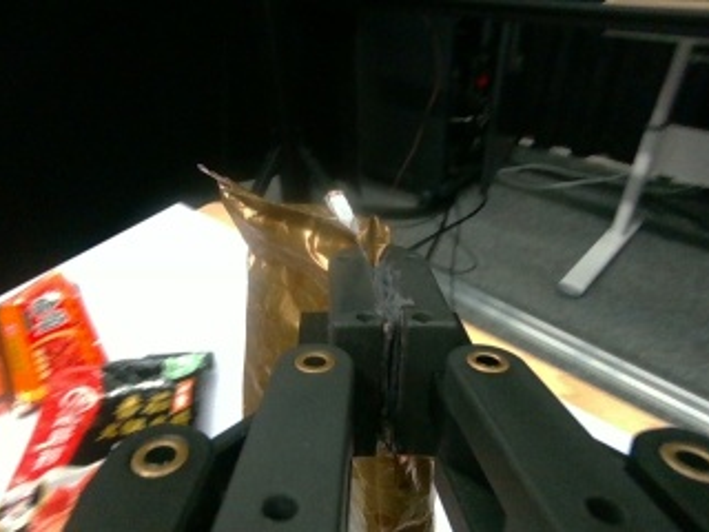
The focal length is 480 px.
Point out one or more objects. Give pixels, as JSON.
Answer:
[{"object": "gold packet", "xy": [286, 275]}]

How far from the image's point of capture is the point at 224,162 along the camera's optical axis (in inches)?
62.64

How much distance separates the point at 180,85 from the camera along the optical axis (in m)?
1.347

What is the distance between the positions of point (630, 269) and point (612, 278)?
7.8 centimetres

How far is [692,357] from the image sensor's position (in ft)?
4.181

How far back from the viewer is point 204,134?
1.478 metres

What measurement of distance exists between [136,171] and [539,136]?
166.8 centimetres

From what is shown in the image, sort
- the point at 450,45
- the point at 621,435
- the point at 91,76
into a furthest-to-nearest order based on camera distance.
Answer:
the point at 450,45 > the point at 91,76 > the point at 621,435

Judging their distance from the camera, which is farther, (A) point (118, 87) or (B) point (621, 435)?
(A) point (118, 87)

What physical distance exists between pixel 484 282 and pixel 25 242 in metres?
1.276

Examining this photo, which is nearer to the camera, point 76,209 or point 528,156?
point 76,209

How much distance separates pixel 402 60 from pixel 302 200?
0.610 metres

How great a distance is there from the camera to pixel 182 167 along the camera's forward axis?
1451 millimetres

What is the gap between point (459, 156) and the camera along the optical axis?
1816mm

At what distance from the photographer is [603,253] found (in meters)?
1.555

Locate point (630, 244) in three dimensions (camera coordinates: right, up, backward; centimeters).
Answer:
(90.9, 7.0, -164.5)

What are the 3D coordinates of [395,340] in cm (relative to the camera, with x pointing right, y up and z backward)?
(0.7, -1.3, -8.2)

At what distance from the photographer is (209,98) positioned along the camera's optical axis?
1446mm
